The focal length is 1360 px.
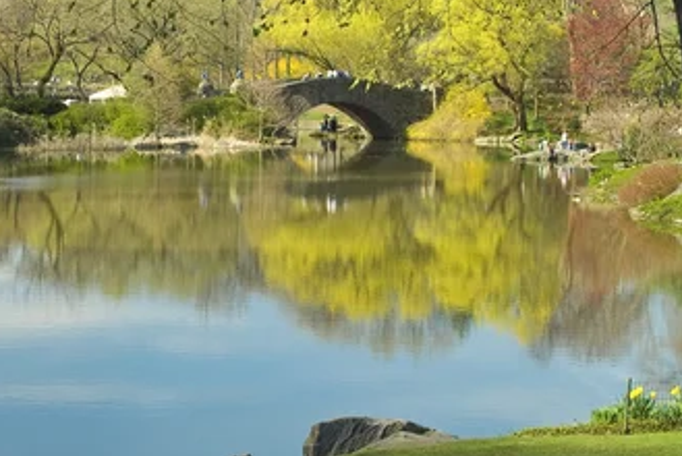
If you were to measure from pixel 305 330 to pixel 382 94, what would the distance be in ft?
113

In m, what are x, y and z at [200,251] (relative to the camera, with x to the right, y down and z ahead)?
(-2.03, 0.34, 19.61)

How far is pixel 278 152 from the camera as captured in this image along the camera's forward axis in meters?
41.5

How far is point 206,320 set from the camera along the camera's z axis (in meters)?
14.5

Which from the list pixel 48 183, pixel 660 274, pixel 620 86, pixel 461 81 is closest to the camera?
pixel 660 274

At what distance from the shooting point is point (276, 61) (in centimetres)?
5114

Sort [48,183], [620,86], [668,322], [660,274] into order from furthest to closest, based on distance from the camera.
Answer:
[620,86] → [48,183] → [660,274] → [668,322]

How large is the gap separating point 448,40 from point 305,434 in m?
31.6

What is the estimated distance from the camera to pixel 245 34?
44.7 metres

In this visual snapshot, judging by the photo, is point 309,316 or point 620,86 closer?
point 309,316

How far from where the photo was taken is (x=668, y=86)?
549 cm

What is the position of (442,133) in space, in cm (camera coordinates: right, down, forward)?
(355, -330, 4787)

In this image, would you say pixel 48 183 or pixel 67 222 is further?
pixel 48 183

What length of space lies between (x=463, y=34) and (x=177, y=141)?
9656mm

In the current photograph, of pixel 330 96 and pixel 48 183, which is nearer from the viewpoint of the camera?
pixel 48 183

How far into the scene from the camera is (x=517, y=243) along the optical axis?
20314mm

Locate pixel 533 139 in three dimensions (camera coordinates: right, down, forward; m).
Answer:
(5.90, -2.71, 42.15)

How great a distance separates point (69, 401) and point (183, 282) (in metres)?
5.94

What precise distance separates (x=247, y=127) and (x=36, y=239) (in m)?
24.2

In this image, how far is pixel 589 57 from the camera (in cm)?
3637

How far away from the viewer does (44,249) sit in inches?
764

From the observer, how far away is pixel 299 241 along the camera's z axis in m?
20.5

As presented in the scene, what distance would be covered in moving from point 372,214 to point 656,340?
10952 millimetres
